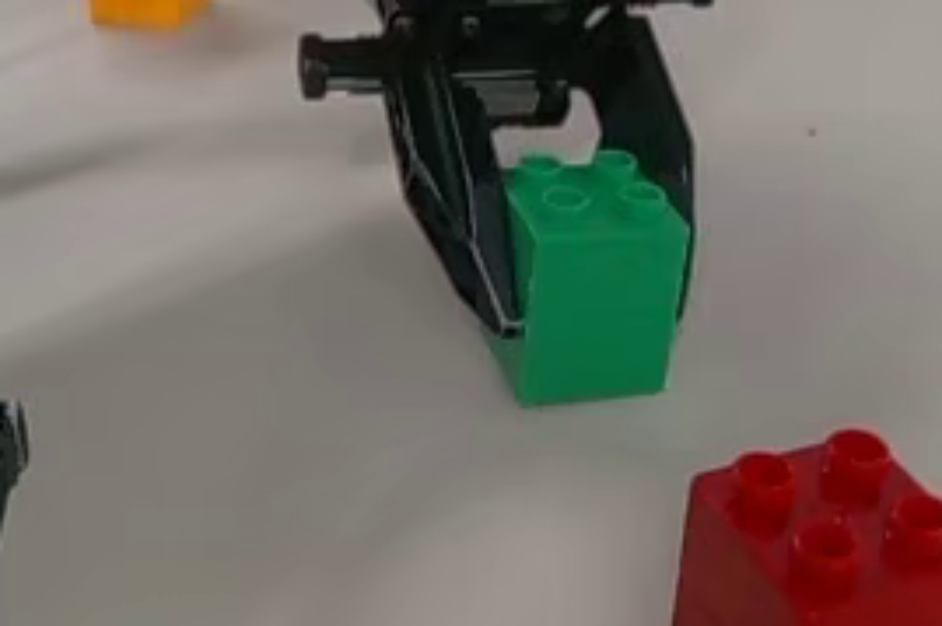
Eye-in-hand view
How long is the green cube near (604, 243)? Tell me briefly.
48 millimetres, roughly.
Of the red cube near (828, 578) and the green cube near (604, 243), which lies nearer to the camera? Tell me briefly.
the red cube
